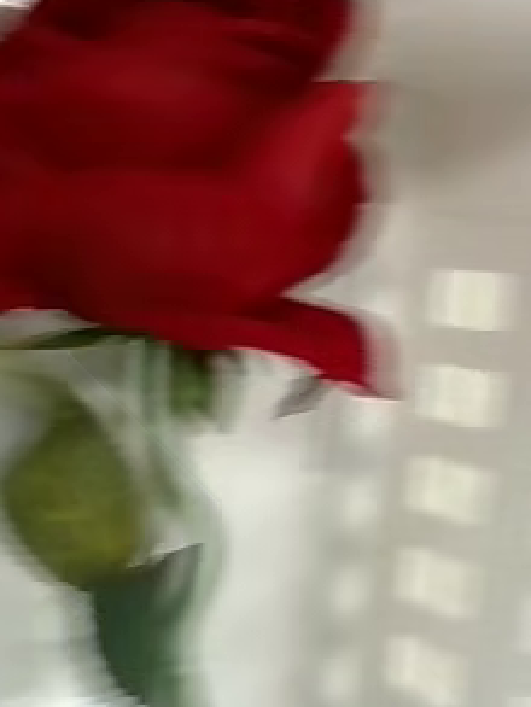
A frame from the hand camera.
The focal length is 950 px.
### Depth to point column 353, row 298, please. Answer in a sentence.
In this image, the depth of point column 353, row 298 is roughly 25.6 cm.

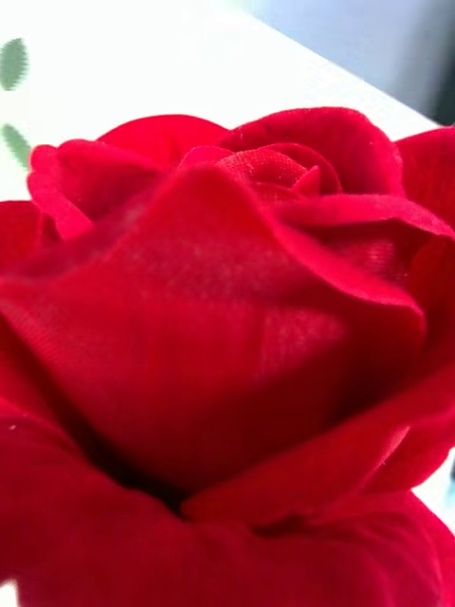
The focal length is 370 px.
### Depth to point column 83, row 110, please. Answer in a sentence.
In this image, the depth of point column 83, row 110 is roughly 24.4 cm.

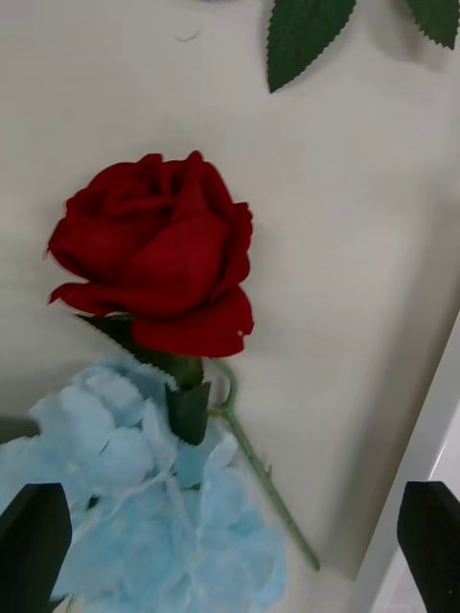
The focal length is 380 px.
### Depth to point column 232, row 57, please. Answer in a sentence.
In this image, the depth of point column 232, row 57 is roughly 17.2 cm.

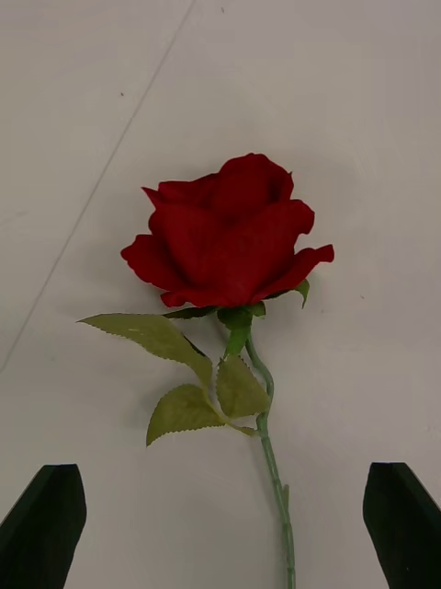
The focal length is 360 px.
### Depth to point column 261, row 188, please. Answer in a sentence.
In this image, the depth of point column 261, row 188 is roughly 14.3 cm.

